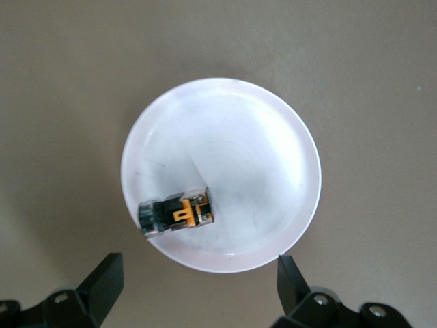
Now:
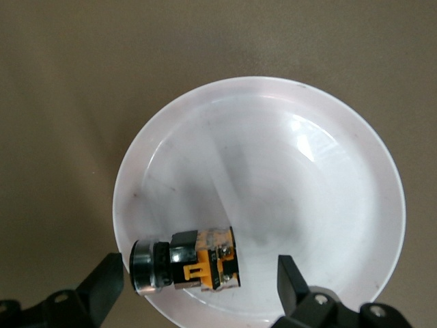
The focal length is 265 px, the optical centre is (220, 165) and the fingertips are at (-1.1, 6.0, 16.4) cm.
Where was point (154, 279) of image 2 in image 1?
[157, 226]
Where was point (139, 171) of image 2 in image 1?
[137, 155]
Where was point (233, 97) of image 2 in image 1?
[194, 94]
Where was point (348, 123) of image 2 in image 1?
[273, 102]
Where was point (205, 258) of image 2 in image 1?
[187, 205]
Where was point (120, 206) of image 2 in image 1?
[127, 181]
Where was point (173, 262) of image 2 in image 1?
[167, 211]
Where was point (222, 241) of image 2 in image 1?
[199, 193]
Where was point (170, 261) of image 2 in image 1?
[164, 211]
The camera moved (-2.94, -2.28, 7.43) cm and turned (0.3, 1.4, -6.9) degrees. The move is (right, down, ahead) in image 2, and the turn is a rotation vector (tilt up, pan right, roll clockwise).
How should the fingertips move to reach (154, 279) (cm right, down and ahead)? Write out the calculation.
Match in image 1: (157, 226)
Lens distortion: small
With the camera's turn undone = (157, 226) rotated by (-0.3, -1.4, 6.9) degrees = (143, 219)
Disparity in y = 219 − 279 = -60 px
Pixels from centre = 219 − 165 = 54 px
Depth = (focal length × move down − pixels from centre × move ahead) ÷ disparity = (265 × (-2.28) − 54 × 7.43) ÷ (-60) = (-604.2 − 401.22) ÷ (-60) = -1005.42 ÷ (-60) = 16.8 cm
Right of the camera = (x − centre x) × depth ÷ focal length = (154 − 220) × 16.8 ÷ 265 = -4.2 cm
Down from the camera = (y − centre y) × depth ÷ focal length = (279 − 165) × 16.8 ÷ 265 = 7.2 cm
From the fingertips = (right, down, depth) − fingertips = (-4.2, 7.2, 16.8) − (-1.1, 6.0, 16.4) = (-3.1, 1.2, 0.4) cm
Would closing now pinch that exact spot? maybe
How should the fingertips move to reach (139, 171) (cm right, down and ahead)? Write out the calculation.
Match in image 1: (137, 155)
Lens distortion: small
With the camera's turn undone = (137, 155) rotated by (-0.3, -1.4, 6.9) degrees = (132, 146)
Disparity in y = 146 − 171 = -25 px
Pixels from centre = 146 − 165 = -19 px
Depth = (focal length × move down − pixels from centre × move ahead) ÷ disparity = (265 × (-2.28) − (-19) × 7.43) ÷ (-25) = (-604.2 − (-141.17)) ÷ (-25) = -463.03 ÷ (-25) = 18.5 cm
Right of the camera = (x − centre x) × depth ÷ focal length = (139 − 220) × 18.5 ÷ 265 = -5.7 cm
Down from the camera = (y − centre y) × depth ÷ focal length = (171 − 165) × 18.5 ÷ 265 = 0.4 cm
From the fingertips = (right, down, depth) − fingertips = (-5.7, 0.4, 18.5) − (-1.1, 6.0, 16.4) = (-4.6, -5.6, 2.1) cm
Would closing now pinch that exact spot? no
